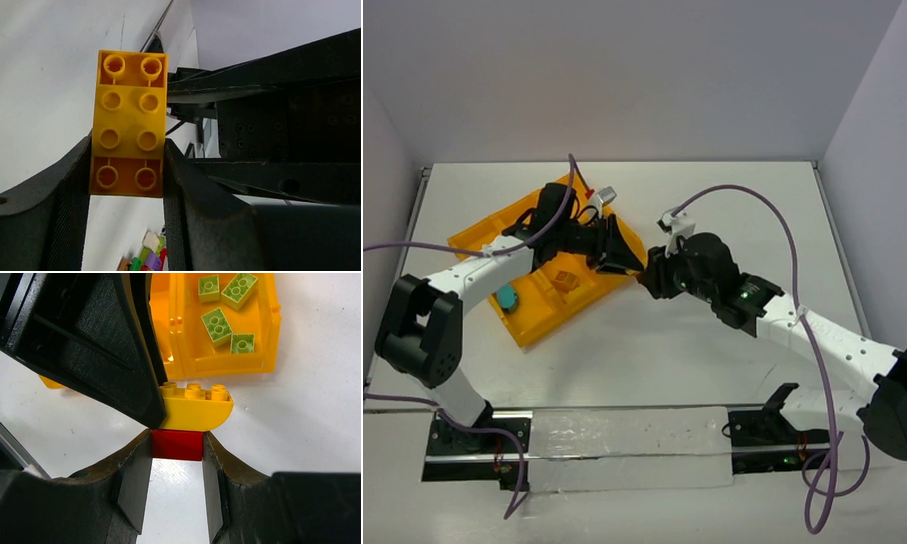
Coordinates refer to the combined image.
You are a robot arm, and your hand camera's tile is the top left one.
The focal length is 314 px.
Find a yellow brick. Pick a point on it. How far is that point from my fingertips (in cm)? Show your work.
Where the fingertips would meet: pixel (127, 141), depth ≈ 14.9 cm
Yellow brick: pixel (128, 123), depth ≈ 12.9 cm
Forward = object depth - fingertip depth = 12.9 - 14.9 = -2.0 cm
Right of the fingertips ≈ 0.1 cm
Down from the fingertips ≈ -1.0 cm
Straight-line distance = √(forward² + right² + down²) = √((-2.0)² + 0.1² + (-1.0)²) = 2.2 cm
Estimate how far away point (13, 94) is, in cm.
31.5
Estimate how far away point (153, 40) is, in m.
0.591
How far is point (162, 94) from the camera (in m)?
0.132
